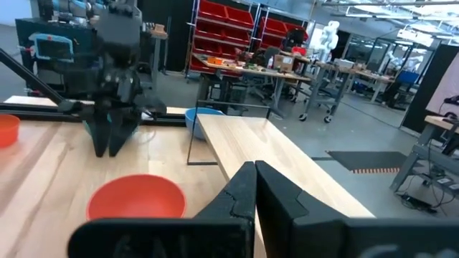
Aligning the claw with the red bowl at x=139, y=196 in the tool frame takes eighteen centimetres to the left and twenty-one centimetres down.
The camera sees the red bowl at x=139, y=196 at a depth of forty-three centimetres.
